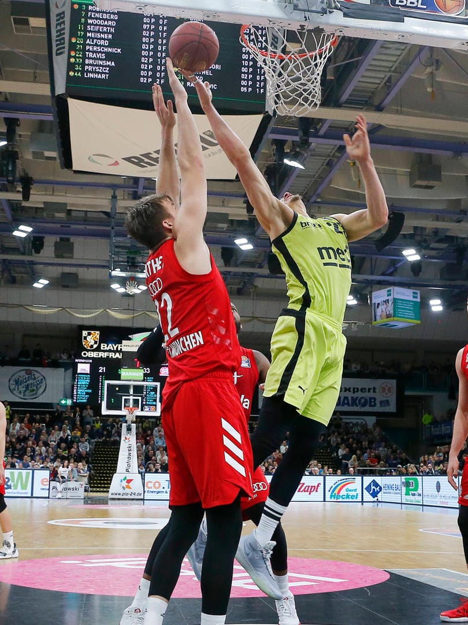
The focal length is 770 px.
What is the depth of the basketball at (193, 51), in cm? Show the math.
Edges: (192, 21), (192, 75)
True size ≈ 31.3 cm
Size in pixels = 75 − 21 = 54 px
Depth = focal length × true size / size in pixels = 770 × 31.3 / 54 = 446.3 cm
